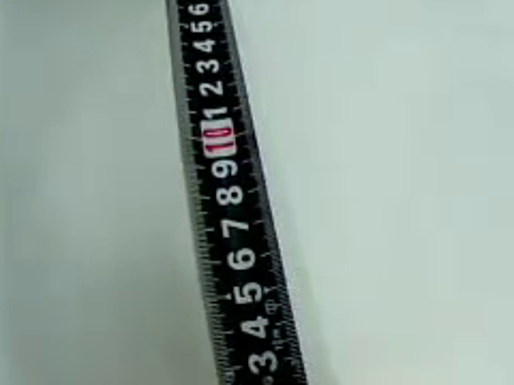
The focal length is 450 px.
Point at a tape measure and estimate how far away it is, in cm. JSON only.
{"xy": [255, 347], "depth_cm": 11.8}
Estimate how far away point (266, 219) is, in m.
0.133
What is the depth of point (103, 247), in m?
0.146
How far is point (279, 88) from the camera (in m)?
0.158
